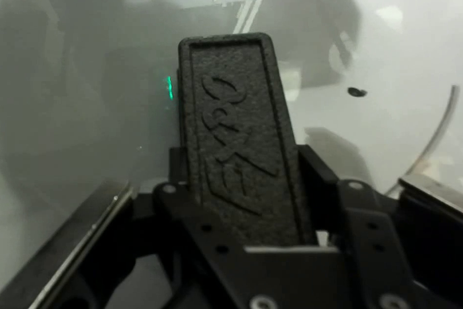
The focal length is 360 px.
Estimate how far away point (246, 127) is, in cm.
16.5
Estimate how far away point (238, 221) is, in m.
0.14
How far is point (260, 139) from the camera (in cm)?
16.2
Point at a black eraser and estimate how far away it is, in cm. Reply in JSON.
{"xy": [235, 118], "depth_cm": 16.8}
